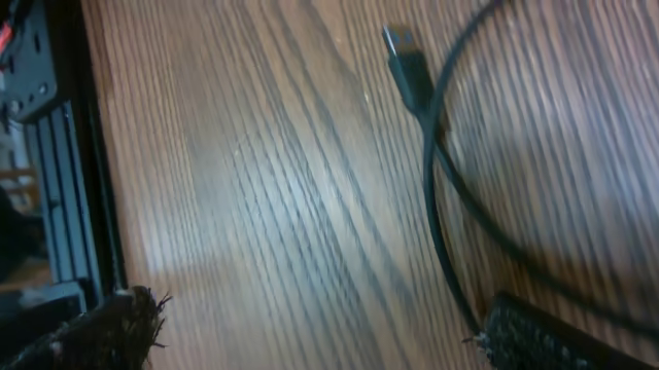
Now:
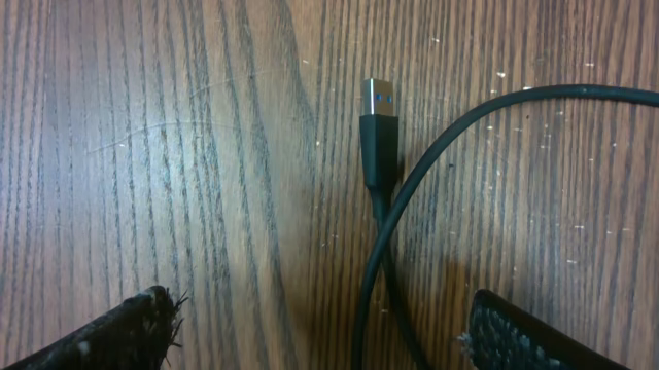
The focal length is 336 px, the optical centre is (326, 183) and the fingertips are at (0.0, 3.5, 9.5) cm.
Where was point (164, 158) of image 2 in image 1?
[264, 152]
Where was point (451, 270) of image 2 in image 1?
[514, 161]
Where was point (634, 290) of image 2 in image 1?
out of view
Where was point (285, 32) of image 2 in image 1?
[317, 25]
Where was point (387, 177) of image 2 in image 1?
[422, 94]
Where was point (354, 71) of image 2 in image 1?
[376, 28]
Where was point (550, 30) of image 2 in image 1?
out of view
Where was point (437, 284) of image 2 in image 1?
[504, 177]
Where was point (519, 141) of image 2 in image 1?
[544, 23]
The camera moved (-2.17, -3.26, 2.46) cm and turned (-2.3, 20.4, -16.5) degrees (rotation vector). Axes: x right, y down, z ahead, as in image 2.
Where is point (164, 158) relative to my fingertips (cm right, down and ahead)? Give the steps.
Match in image 1: (264, 152)
Lens distortion: small
With the camera's turn undone = (264, 152) rotated by (2.3, -20.4, 16.5) degrees = (142, 95)
Disparity in y = 95 - 158 = -63 px
Pixels from centre = 95 - 183 = -88 px
Depth = (focal length * move down - pixels from centre * move ahead) / disparity = (336 * (-3.26) - (-88) * 2.46) / (-63) = (-1095.36 - (-216.48)) / (-63) = -878.88 / (-63) = 14.0 cm
Right of the camera = (x - centre x) * depth / focal length = (164 - 326) * 14.0 / 336 = -6.8 cm
Down from the camera = (y - centre y) * depth / focal length = (158 - 183) * 14.0 / 336 = -1.0 cm
Offset = (right, down, depth) - fingertips = (-6.8, -1.0, 14.0) - (0.0, 3.5, 9.5) = (-6.8, -4.5, 4.5) cm
Between the fingers? no
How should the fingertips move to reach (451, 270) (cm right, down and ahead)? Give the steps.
Match in image 1: (514, 161)
Lens distortion: small
With the camera's turn undone = (514, 161) rotated by (2.3, -20.4, 16.5) degrees = (380, 183)
Disparity in y = 183 - 270 = -87 px
Pixels from centre = 183 - 183 = 0 px
Depth = (focal length * move down - pixels from centre * move ahead) / disparity = (336 * (-3.26) - 0 * 2.46) / (-87) = (-1095.36 - 0) / (-87) = -1095.36 / (-87) = 12.6 cm
Right of the camera = (x - centre x) * depth / focal length = (451 - 326) * 12.6 / 336 = 4.7 cm
Down from the camera = (y - centre y) * depth / focal length = (270 - 183) * 12.6 / 336 = 3.3 cm
Offset = (right, down, depth) - fingertips = (4.7, 3.3, 12.6) - (0.0, 3.5, 9.5) = (4.7, -0.2, 3.1) cm
Between the fingers? no
